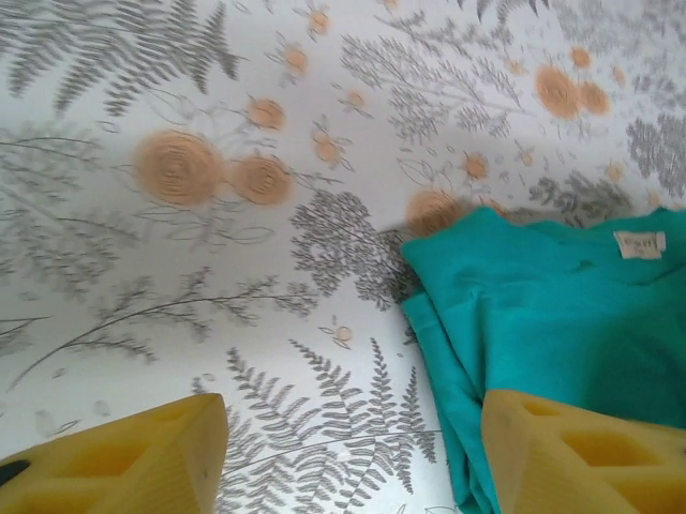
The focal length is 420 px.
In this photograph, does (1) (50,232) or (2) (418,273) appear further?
(2) (418,273)

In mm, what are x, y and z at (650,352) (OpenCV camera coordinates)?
(169, 53, 229)

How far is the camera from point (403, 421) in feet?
0.704

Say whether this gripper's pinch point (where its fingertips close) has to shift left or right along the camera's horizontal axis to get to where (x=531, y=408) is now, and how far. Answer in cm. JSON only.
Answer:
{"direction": "right", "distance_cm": 3.4}

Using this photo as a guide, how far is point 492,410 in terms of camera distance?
0.290 feet

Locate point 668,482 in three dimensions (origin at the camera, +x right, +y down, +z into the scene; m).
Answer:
(0.045, 0.032, 0.058)

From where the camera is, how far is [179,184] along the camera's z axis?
202mm

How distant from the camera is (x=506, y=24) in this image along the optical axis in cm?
32.5

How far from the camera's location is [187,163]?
0.206 metres

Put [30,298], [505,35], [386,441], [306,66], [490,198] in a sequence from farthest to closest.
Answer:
[505,35], [490,198], [306,66], [386,441], [30,298]

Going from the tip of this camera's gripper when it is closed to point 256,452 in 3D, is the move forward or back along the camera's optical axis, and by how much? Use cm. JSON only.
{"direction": "forward", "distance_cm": 9.2}

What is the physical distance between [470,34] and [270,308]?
9.87 inches

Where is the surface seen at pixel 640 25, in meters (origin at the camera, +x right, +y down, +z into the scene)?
(0.284, -0.225, 0.400)

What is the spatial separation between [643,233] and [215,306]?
25.0 centimetres

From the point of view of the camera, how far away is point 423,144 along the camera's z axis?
264 millimetres

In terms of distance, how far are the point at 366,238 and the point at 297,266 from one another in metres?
0.043

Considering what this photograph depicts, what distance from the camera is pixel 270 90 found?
0.765ft

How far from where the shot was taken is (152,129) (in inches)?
8.02

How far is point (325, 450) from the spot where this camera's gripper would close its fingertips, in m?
0.118

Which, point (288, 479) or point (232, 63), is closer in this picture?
point (288, 479)

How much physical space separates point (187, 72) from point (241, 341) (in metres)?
0.143

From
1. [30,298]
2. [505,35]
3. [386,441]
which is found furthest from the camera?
[505,35]

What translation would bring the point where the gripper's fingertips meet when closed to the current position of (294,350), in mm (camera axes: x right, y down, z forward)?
(-27, 11, 109)

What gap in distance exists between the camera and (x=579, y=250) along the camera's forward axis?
0.752ft

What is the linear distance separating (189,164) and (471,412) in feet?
0.594

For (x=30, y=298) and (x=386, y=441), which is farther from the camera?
(x=386, y=441)

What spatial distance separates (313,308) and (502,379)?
9.6 cm
